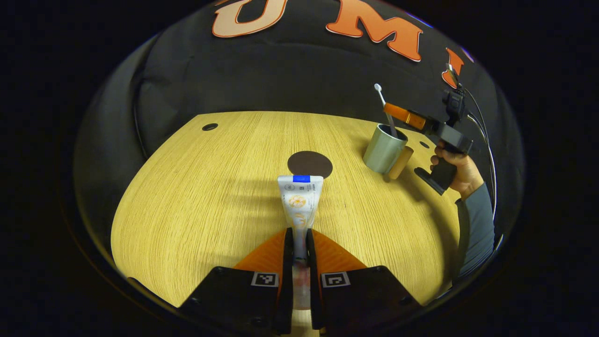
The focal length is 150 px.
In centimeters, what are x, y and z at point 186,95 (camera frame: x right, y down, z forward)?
(-53.1, -41.0, 46.1)

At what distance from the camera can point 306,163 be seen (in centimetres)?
33.5

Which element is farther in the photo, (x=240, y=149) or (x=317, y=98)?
(x=317, y=98)

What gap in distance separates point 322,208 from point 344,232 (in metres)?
0.06

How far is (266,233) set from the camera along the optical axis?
0.652 ft

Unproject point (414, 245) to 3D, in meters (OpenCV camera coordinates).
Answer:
(0.214, 0.156, 0.181)

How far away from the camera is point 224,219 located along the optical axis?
0.672ft

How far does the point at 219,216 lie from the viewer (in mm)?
208

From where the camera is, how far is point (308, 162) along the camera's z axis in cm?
33.8

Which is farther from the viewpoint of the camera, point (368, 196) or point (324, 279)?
point (368, 196)

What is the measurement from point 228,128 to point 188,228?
0.40m

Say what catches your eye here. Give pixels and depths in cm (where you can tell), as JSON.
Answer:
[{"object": "white toothbrush", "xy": [378, 88]}, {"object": "wooden table", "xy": [196, 201], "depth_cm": 22.2}, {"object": "grey sleeve", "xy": [477, 229]}, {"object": "dark round coaster", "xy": [310, 164], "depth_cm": 33.5}, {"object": "grey cup", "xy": [384, 148], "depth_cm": 29.4}, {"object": "white toothpaste tube", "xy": [300, 198], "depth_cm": 14.7}]

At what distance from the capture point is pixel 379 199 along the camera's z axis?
10.54 inches

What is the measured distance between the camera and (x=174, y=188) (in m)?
0.23

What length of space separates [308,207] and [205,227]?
173 mm

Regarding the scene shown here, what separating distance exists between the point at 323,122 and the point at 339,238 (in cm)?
47.5

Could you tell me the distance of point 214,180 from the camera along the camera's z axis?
26.5cm

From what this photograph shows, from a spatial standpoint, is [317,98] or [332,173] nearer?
[332,173]
